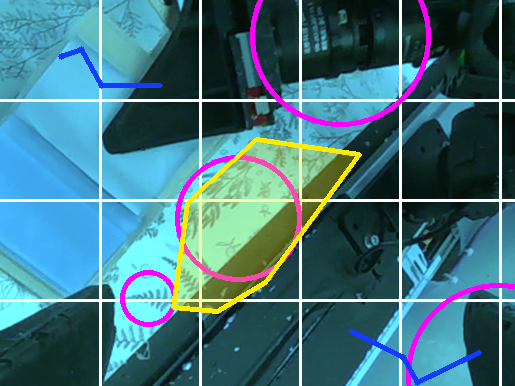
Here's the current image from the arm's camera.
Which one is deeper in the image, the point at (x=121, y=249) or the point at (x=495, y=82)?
point at (x=121, y=249)
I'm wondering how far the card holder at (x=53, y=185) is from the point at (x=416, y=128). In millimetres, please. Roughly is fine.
409
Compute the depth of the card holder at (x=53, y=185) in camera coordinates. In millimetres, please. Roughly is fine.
355
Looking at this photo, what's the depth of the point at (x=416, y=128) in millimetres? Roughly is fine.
631
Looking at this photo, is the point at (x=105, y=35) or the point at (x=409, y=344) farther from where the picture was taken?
point at (x=409, y=344)
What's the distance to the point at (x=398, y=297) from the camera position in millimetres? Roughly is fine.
551
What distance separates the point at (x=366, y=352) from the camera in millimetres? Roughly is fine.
513
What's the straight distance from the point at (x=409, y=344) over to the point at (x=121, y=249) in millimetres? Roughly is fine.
312
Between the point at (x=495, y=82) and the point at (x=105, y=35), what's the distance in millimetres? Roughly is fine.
217
